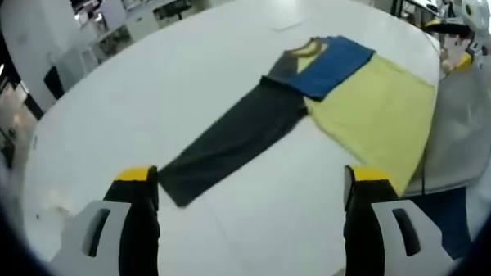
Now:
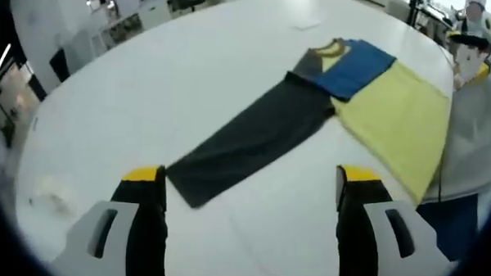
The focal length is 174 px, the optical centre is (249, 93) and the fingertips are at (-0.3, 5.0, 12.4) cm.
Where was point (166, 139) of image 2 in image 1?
[155, 146]
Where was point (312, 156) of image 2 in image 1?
[285, 156]
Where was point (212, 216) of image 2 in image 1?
[197, 215]
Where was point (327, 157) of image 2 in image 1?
[301, 157]
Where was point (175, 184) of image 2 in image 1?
[164, 186]
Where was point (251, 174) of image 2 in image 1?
[228, 175]
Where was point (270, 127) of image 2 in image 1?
[245, 130]
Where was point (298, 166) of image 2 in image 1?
[271, 166]
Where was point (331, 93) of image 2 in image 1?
[304, 94]
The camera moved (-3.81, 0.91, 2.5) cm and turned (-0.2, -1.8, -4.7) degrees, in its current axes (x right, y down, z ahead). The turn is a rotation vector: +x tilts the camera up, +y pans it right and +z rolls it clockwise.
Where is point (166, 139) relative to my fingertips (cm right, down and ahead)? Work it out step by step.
In image 1: (155, 146)
Lens distortion: too large to triangulate
Depth ~ 29.4 cm
Right of the camera ~ -15.7 cm
Down from the camera ~ 8.6 cm
Offset = (right, down, depth) - fingertips = (-15.7, 8.6, 29.4) - (-0.3, 5.0, 12.4) = (-15.4, 3.6, 17.0) cm
If I closed now, would that point be between the fingertips? no
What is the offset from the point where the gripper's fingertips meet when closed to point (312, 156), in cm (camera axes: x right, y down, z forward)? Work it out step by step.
In image 1: (285, 156)
Lens distortion: too large to triangulate
Depth ~ 24.4 cm
Right of the camera ~ 9.7 cm
Down from the camera ~ 9.7 cm
Offset = (right, down, depth) - fingertips = (9.7, 9.7, 24.4) - (-0.3, 5.0, 12.4) = (10.0, 4.7, 12.0) cm
If I closed now, would that point be between the fingertips? no
